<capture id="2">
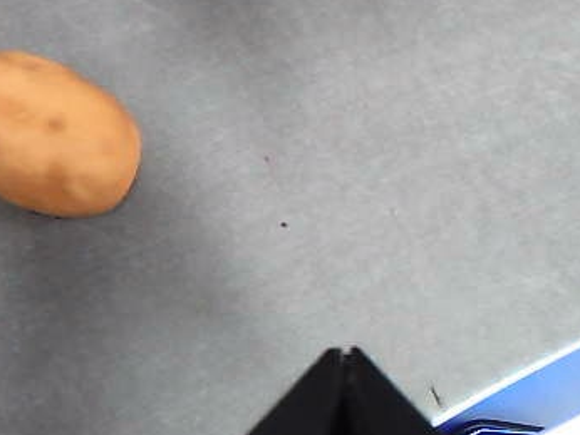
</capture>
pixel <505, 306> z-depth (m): 0.37
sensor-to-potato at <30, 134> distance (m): 0.32
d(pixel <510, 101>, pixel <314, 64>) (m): 0.11
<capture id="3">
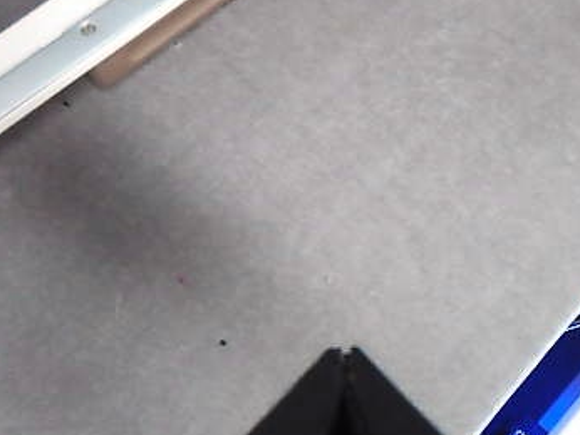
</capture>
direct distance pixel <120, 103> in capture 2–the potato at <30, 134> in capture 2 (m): 0.07
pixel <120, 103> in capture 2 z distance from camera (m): 0.38
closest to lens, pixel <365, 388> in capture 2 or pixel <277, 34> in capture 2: pixel <365, 388> in capture 2
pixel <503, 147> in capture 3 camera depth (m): 0.38
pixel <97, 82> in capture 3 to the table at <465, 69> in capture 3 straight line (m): 0.19
